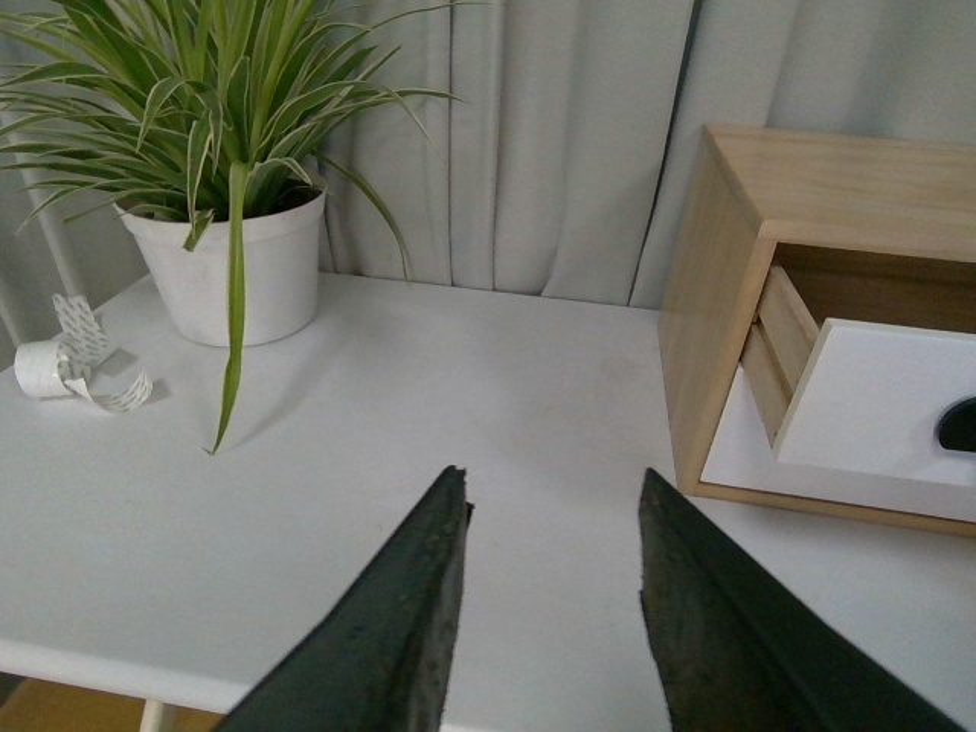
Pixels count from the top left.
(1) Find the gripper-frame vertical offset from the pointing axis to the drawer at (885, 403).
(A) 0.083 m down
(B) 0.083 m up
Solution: A
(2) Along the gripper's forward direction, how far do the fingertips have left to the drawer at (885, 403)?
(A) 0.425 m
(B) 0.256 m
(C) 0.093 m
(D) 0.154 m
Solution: D
